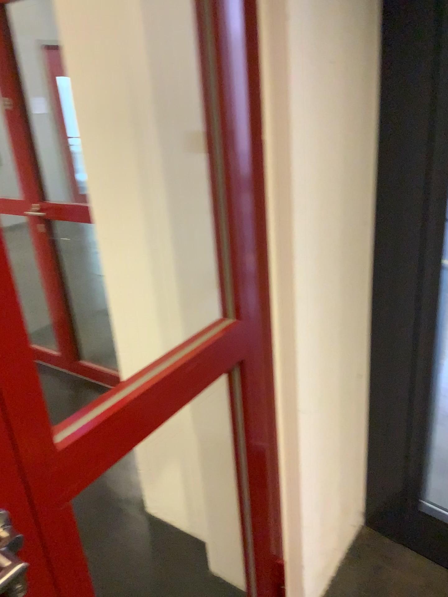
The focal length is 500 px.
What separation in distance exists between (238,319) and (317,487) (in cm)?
71

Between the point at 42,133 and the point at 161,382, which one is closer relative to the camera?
the point at 161,382

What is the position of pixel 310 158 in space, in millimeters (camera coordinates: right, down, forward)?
(188, -287, 1068)

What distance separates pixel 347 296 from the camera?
4.69 ft

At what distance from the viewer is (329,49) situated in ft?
3.51

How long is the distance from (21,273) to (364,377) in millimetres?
1601

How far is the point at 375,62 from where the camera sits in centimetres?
122

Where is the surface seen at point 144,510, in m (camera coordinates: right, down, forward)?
(-0.32, 0.89, 2.03)

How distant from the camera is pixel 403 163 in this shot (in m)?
1.34

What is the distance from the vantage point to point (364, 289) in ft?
4.70

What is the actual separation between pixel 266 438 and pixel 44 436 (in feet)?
2.11

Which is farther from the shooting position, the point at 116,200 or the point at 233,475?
the point at 116,200

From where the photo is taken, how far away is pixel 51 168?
2588 mm

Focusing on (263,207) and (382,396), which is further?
(382,396)

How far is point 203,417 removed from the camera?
1472mm

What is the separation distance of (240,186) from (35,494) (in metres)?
0.67

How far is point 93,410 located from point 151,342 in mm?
724

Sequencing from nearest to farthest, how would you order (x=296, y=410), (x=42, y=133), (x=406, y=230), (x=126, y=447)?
(x=126, y=447), (x=296, y=410), (x=406, y=230), (x=42, y=133)

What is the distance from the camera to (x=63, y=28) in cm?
129

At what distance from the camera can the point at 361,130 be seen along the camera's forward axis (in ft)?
4.06

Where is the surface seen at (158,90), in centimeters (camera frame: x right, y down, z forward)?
(-15, -48, 118)

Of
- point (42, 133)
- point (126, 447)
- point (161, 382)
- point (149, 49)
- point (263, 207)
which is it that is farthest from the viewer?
point (42, 133)

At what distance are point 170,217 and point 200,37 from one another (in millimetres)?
415
